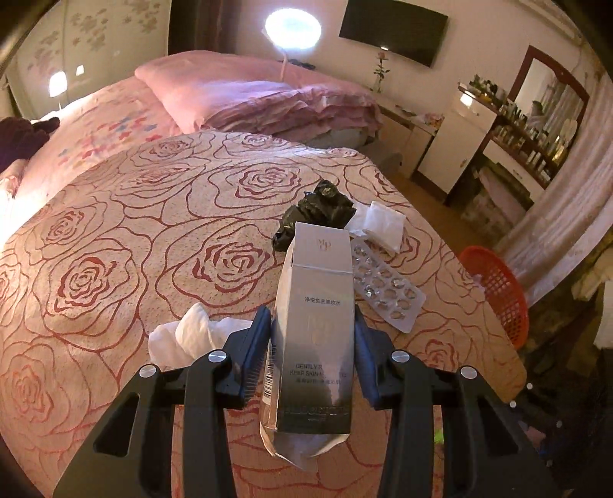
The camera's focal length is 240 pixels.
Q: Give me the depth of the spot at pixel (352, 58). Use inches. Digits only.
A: 62.5
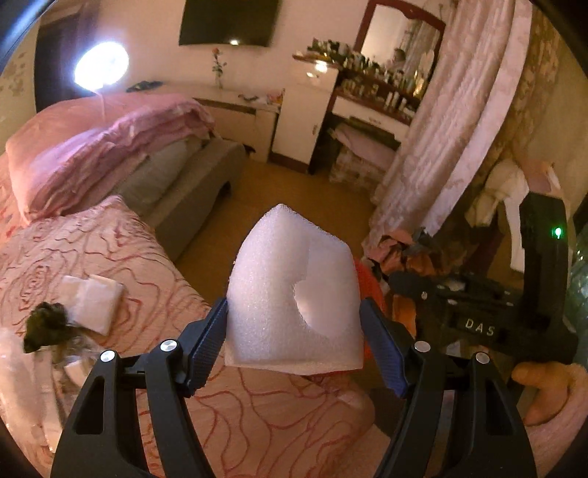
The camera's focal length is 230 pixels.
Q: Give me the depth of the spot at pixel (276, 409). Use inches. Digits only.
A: 6.2
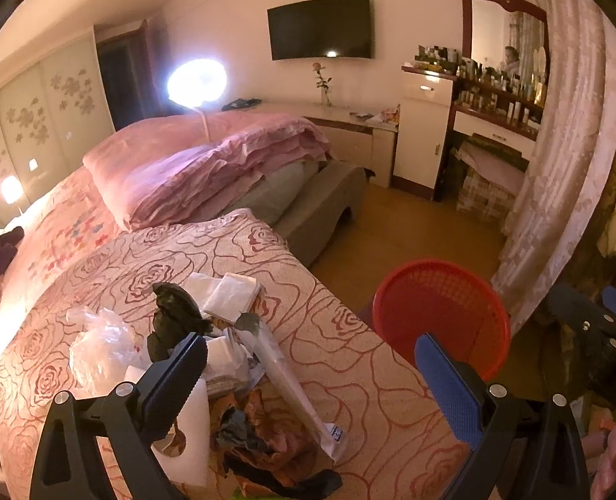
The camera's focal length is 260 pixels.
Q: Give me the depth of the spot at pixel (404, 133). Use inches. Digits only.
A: 51.6
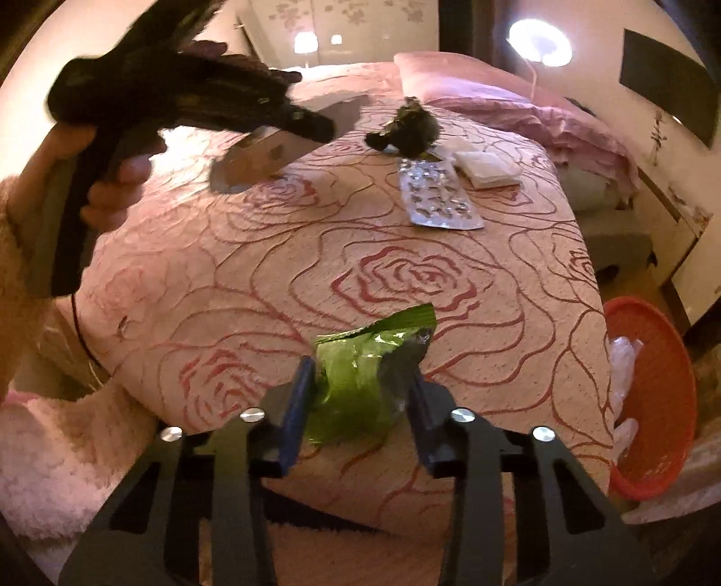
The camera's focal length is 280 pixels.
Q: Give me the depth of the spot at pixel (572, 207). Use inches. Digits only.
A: 25.5
